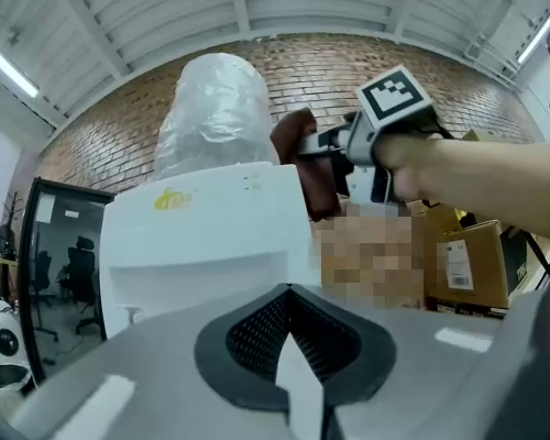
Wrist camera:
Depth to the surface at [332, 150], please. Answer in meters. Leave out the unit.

0.19

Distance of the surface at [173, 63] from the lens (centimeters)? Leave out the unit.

96

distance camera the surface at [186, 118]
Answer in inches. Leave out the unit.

10

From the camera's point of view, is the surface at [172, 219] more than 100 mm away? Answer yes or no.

yes

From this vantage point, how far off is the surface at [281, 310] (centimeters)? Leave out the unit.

10

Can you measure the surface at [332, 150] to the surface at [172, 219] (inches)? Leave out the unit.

8

